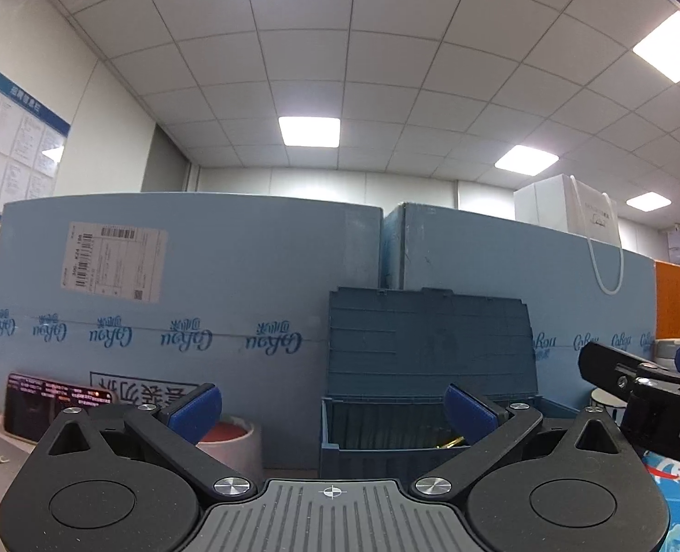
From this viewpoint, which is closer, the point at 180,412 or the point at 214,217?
the point at 180,412

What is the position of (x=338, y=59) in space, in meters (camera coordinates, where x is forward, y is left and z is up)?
(2.115, 0.002, 1.567)

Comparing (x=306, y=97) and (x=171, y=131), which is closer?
(x=306, y=97)

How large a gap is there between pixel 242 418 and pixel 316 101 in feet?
9.669

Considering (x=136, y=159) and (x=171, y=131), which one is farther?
(x=171, y=131)

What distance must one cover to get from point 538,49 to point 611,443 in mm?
2535

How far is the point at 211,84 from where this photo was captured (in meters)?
2.386

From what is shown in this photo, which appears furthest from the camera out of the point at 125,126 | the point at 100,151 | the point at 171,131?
the point at 171,131

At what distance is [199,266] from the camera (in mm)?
311

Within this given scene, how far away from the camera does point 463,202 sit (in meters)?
4.115

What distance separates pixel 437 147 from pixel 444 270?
11.431 feet

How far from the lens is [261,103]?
2729 millimetres

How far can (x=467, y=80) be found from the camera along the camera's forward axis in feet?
7.137

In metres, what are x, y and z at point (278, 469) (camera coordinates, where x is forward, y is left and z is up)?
(0.303, 0.062, -0.193)

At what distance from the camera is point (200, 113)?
2829mm

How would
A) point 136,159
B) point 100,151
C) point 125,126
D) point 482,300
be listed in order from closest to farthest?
point 482,300
point 100,151
point 125,126
point 136,159

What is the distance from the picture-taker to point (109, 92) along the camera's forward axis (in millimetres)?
2014

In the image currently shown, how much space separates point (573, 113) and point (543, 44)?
3.055 feet

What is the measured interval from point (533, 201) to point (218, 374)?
0.468 m

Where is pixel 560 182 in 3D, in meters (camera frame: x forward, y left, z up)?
(0.385, -0.298, 0.132)

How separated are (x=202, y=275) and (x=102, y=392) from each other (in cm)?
16.5

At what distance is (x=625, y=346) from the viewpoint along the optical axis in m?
0.351

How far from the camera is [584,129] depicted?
7.805 ft
